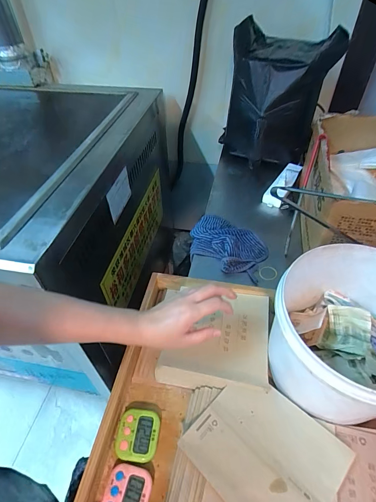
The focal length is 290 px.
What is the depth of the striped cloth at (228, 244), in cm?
70.2
